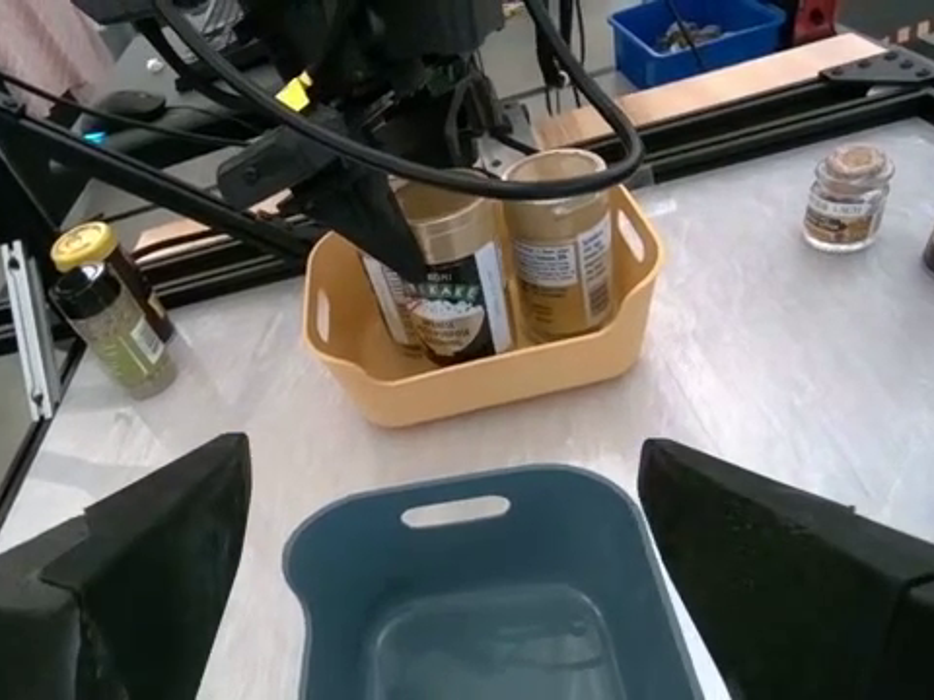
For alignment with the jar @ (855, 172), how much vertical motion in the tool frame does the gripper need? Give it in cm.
Nudge it 2.6 centimetres up.
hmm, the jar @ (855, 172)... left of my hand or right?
Confirmed: right.
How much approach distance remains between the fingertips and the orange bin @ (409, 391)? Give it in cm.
Around 24.1 centimetres forward.
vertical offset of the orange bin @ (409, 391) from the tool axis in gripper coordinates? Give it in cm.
You'd move 9.4 centimetres down.
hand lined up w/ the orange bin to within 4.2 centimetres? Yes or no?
no
